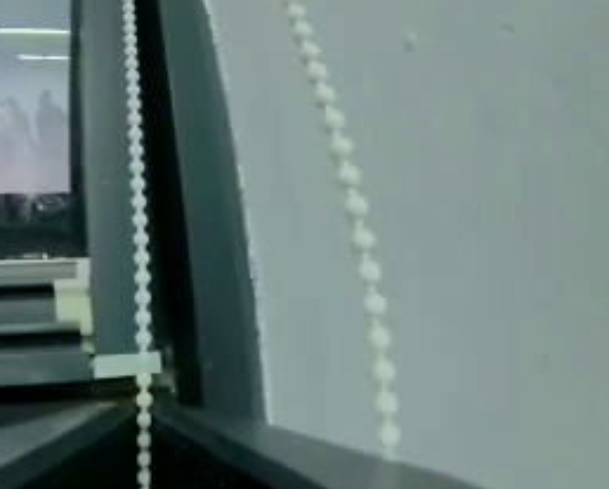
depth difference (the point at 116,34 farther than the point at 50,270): 0.033m.
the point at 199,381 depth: 0.146m.
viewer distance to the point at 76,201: 0.153m.
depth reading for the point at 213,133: 0.167m.
